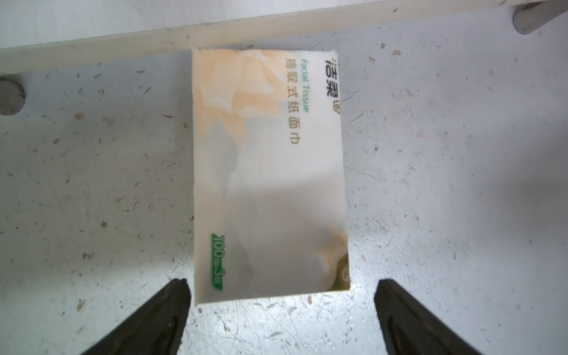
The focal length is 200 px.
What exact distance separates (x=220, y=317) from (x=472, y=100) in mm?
282

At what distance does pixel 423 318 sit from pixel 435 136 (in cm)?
16.3

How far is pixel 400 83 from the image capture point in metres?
0.179

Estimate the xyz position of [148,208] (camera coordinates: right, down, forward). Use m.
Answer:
(-0.103, 0.023, 0.152)

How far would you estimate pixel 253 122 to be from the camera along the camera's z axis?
0.107m

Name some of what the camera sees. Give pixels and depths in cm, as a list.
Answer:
- white tissue pack (270, 184): 10.6 cm

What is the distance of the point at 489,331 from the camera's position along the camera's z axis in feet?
0.562

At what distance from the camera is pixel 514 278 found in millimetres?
177

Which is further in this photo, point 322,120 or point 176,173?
point 176,173

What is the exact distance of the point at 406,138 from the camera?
0.578 feet

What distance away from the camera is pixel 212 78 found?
0.106 meters

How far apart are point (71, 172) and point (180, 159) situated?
3.11 inches

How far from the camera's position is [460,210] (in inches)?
6.94

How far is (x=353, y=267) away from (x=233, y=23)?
17.9 cm

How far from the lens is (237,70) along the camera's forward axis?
0.354ft

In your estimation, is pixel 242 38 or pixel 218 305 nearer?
pixel 242 38

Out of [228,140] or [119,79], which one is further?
[119,79]

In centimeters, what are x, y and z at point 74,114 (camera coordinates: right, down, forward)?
(-15.9, -4.5, 15.1)
